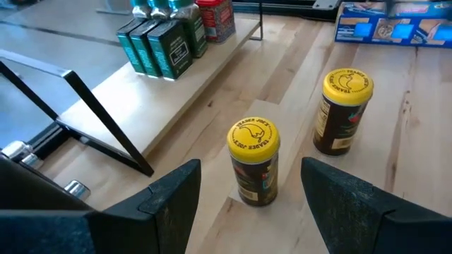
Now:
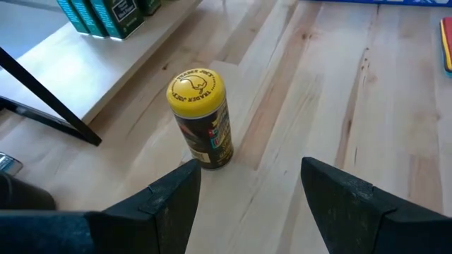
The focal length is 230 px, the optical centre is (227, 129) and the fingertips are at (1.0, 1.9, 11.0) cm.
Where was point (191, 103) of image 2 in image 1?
[251, 150]
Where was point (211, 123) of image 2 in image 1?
[266, 168]
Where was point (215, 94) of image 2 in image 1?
[273, 143]
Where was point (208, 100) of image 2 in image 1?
[266, 148]
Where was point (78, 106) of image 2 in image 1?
[137, 140]
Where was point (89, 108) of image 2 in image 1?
[148, 142]
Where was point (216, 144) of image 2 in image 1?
[266, 185]
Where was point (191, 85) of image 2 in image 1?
[249, 133]
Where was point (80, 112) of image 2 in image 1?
[140, 146]
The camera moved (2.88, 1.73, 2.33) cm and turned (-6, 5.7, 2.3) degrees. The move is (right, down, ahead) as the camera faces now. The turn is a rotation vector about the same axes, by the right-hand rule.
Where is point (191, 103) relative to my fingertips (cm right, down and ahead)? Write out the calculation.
In image 1: (251, 150)
Lens distortion: small
Without the rotation = (251, 150) rotated by (6, -5.7, -2.3) degrees = (228, 125)
Shift in x = 228 − 191 = 37 px
Pixels from centre = 228 − 227 = 1 px
Depth = (focal length × move right − pixels from centre × move ahead) / shift = (230 × 2.88 − 1 × 2.33) / 37 = (662.4 − 2.33) / 37 = 660.07 / 37 = 17.8 cm
Right of the camera = (x − centre x) × depth / focal length = (191 − 227) × 17.8 / 230 = -2.8 cm
Down from the camera = (y − centre y) × depth / focal length = (103 − 129) × 17.8 / 230 = -2.0 cm
Offset = (right, down, depth) − fingertips = (-2.8, -2.0, 17.8) − (1.0, 1.9, 11.0) = (-3.8, -3.9, 6.8) cm
If I closed now, would that point be between the fingertips? no
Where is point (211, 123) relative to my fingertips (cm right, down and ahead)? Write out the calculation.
In image 1: (266, 168)
Lens distortion: small
Without the rotation = (266, 168) rotated by (6, -5.7, -2.3) degrees = (243, 142)
Shift in x = 243 − 211 = 32 px
Pixels from centre = 243 − 227 = 16 px
Depth = (focal length × move right − pixels from centre × move ahead) / shift = (230 × 2.88 − 16 × 2.33) / 32 = (662.4 − 37.28) / 32 = 625.12 / 32 = 19.5 cm
Right of the camera = (x − centre x) × depth / focal length = (211 − 227) × 19.5 / 230 = -1.4 cm
Down from the camera = (y − centre y) × depth / focal length = (123 − 129) × 19.5 / 230 = -0.5 cm
Offset = (right, down, depth) − fingertips = (-1.4, -0.5, 19.5) − (1.0, 1.9, 11.0) = (-2.4, -2.4, 8.5) cm
If I closed now, would that point be between the fingertips? no
